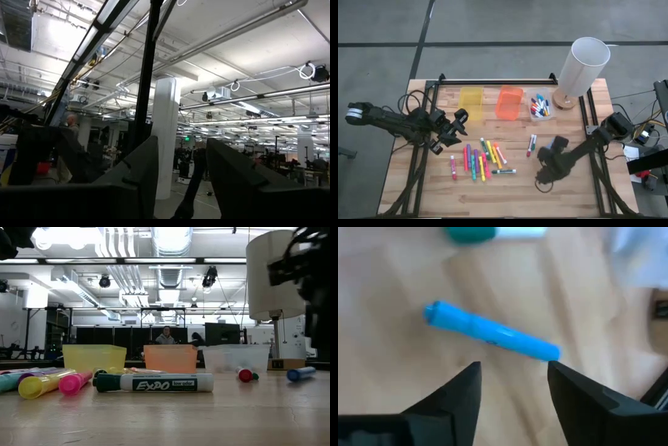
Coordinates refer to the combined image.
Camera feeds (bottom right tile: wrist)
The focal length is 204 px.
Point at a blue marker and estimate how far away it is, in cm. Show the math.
Location: (490, 338)
Endpoints: (489, 342), (496, 321)
Size in the image = sqrt((496 - 489)^2 + (342 - 321)^2) = 22 px
Physical size ≈ 1.7 cm
Depth = focal length * physical size / size in the image = 204 * 1.7 / 22 = 15.8 cm
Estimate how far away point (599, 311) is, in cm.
22.8
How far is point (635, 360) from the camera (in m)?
0.278
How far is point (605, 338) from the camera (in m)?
0.239
